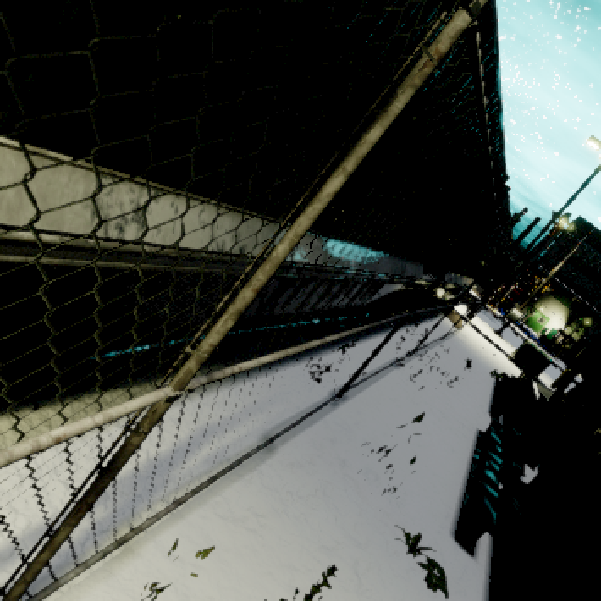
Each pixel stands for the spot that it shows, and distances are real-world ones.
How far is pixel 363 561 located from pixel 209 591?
174 cm

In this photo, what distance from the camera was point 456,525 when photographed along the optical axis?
6.49 m

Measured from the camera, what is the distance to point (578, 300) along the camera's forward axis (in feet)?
221

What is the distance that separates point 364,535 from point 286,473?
910 millimetres

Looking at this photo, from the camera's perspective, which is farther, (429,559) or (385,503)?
(385,503)

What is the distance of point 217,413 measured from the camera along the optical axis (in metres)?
4.70

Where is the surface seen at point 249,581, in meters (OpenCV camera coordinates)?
(-0.32, 1.83, 3.67)

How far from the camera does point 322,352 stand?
7.76 m

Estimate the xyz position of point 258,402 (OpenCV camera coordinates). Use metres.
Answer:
(-0.41, 0.99, 5.44)

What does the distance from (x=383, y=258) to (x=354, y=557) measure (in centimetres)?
381

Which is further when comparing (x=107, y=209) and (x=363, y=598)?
(x=363, y=598)

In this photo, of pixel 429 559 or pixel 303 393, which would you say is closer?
pixel 429 559

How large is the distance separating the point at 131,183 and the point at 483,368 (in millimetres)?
16777

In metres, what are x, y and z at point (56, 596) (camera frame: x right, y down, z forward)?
(-1.16, 1.41, 2.71)

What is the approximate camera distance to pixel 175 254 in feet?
9.28

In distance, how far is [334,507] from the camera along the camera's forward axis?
5076mm

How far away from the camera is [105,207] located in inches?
91.7

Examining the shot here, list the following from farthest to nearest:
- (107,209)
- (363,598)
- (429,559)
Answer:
1. (429,559)
2. (363,598)
3. (107,209)

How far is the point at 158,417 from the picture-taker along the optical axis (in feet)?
6.54

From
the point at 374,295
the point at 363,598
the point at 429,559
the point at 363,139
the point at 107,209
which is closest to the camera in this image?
the point at 363,139

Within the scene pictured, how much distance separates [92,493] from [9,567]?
3.09 feet

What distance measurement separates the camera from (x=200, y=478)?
13.3 ft

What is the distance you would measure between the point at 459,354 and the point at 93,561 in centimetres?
1504
